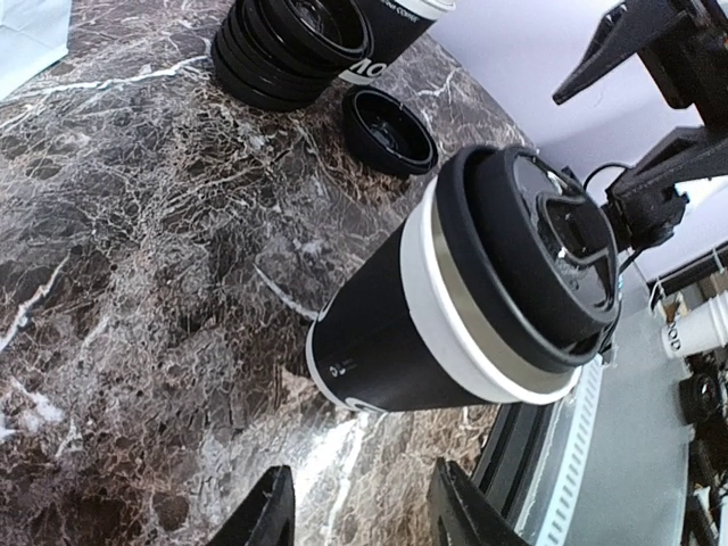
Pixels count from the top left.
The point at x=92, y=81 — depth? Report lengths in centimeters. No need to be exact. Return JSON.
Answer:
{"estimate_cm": 19}
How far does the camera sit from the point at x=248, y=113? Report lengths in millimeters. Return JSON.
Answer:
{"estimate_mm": 243}
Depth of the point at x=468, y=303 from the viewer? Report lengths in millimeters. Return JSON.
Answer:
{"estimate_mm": 104}
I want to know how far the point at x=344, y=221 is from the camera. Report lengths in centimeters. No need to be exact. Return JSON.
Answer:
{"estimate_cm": 25}
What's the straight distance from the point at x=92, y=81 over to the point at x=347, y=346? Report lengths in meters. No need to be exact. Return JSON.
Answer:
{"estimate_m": 0.22}
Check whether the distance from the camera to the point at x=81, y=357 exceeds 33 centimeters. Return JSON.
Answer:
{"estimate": false}
